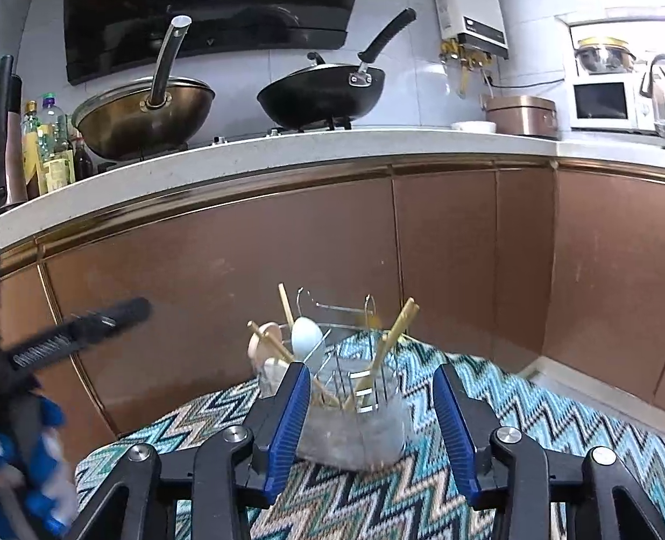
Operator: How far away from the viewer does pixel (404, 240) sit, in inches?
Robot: 22.8 inches
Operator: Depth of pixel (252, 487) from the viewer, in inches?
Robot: 2.6 inches
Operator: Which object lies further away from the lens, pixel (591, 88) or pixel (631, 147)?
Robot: pixel (591, 88)
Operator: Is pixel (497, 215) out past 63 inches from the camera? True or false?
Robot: false
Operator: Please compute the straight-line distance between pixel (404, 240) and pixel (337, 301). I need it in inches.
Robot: 6.4 inches
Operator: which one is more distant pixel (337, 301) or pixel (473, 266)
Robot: pixel (473, 266)
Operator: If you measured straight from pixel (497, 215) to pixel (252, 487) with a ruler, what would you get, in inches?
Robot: 29.8 inches
